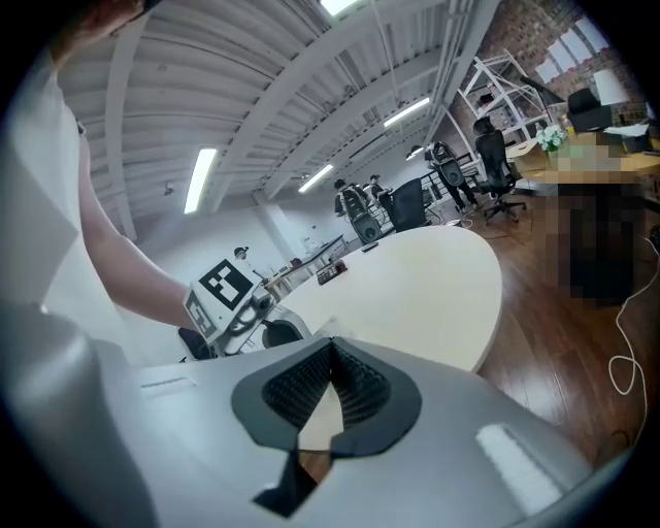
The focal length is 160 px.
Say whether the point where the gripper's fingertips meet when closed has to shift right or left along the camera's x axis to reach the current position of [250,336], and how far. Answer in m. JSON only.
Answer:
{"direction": "left", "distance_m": 0.098}

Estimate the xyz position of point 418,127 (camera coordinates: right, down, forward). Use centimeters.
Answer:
(270.1, -425.6, 361.7)

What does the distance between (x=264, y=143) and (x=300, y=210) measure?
2409mm

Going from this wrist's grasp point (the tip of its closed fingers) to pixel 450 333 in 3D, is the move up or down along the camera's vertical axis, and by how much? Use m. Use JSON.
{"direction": "down", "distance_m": 0.057}

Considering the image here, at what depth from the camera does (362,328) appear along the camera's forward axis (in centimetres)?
33.1

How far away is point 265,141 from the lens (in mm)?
2266

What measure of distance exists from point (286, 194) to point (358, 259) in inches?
174.31

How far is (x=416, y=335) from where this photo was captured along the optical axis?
0.233 metres

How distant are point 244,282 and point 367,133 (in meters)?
5.105

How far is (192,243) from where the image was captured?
7.564 ft

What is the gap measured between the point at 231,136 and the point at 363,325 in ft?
9.376

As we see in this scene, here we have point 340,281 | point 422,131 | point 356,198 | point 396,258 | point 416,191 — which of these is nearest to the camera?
point 396,258

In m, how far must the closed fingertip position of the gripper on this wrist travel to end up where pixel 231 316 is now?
0.119

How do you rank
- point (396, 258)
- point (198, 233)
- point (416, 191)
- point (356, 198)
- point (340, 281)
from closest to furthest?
1. point (396, 258)
2. point (340, 281)
3. point (416, 191)
4. point (356, 198)
5. point (198, 233)

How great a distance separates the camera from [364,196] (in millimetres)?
1950

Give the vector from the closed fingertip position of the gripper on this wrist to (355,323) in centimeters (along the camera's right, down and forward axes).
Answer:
(6.3, 9.5, 25.4)

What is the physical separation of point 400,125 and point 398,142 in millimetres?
714

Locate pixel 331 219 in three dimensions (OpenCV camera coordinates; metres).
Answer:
(-0.026, -1.488, 5.243)

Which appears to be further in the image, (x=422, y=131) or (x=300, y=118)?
(x=422, y=131)

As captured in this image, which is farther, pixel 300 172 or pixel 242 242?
pixel 300 172

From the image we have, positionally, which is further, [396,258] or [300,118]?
[300,118]

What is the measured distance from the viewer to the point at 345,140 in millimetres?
3695

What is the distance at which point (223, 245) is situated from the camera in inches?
110.65

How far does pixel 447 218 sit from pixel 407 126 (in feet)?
10.735

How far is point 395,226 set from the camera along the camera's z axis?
1417 mm

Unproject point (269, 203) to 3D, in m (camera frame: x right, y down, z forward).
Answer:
(-1.708, -1.604, 3.940)

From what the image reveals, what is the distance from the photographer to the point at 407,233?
742mm
